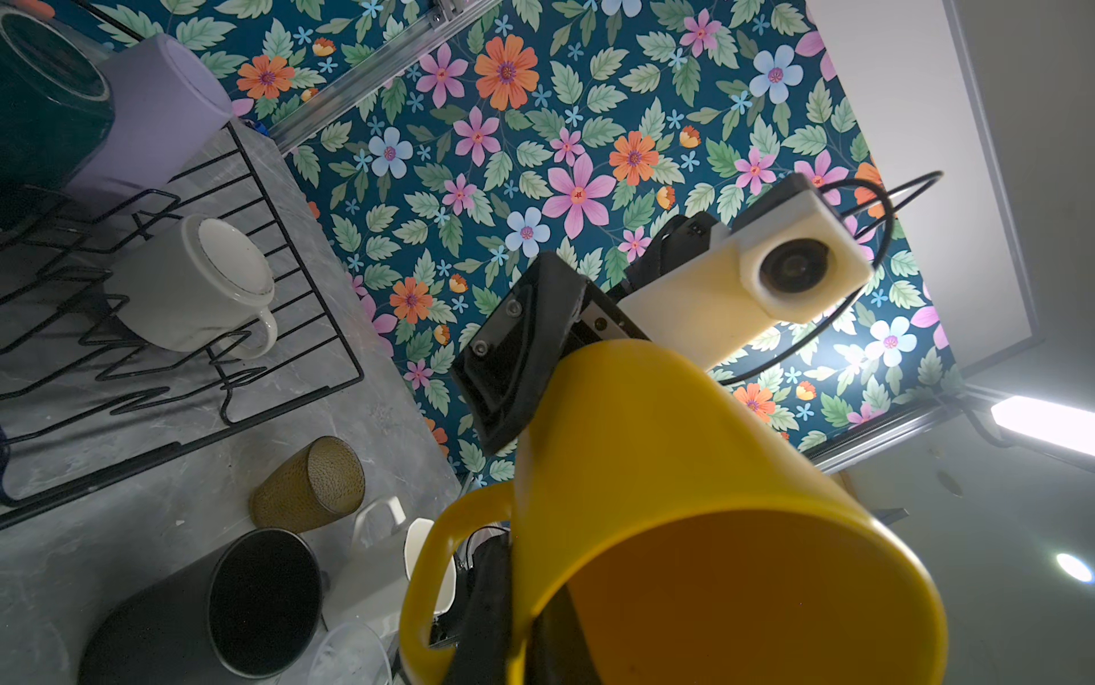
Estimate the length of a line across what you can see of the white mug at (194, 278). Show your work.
True size ≈ 10.7 cm
Edges: (186, 352), (202, 215)
Apparent size = sqrt((202 - 186)^2 + (352 - 215)^2) = 138 px
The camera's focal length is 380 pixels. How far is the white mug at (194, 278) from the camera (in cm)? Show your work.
Distance = focal length * true size / apparent size = 380 * 10.7 / 138 = 29.5 cm
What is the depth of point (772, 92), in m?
0.68
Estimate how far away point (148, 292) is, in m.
0.29
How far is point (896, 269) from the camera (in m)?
0.70
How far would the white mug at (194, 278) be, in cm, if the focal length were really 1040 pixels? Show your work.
Distance = focal length * true size / apparent size = 1040 * 10.7 / 138 = 80.6 cm
